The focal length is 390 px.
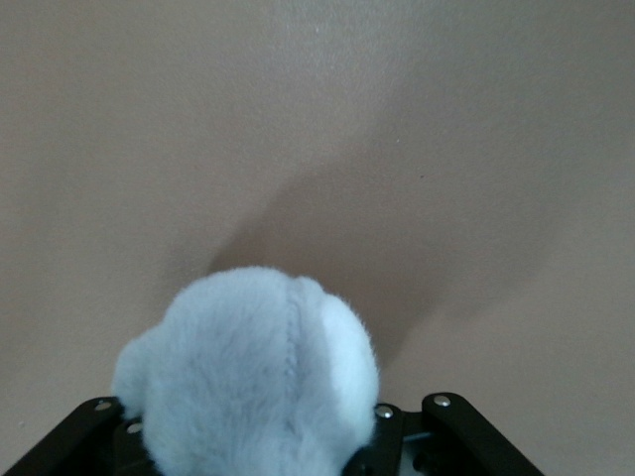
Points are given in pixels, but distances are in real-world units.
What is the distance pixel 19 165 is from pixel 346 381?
169 millimetres

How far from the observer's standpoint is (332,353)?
0.105m

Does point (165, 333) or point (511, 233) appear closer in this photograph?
point (165, 333)

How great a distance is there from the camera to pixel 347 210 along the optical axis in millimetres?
169

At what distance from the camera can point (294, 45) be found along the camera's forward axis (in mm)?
155

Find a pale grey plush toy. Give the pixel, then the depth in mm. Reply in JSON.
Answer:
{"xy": [258, 381], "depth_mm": 93}

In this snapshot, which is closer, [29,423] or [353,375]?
[353,375]

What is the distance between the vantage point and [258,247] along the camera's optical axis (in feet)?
0.569

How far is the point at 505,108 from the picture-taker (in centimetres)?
15.9

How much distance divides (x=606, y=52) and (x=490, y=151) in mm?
58

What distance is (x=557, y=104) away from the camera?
158 mm

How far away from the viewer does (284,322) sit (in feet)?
0.352

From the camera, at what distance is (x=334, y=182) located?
0.546 ft

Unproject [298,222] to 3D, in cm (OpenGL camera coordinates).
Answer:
(-1.0, 0.8, -17.1)

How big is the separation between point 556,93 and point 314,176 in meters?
0.106

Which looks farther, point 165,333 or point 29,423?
point 29,423

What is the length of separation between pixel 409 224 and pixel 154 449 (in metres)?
0.125

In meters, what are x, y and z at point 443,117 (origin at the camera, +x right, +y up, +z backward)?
(0.052, 0.051, -0.160)
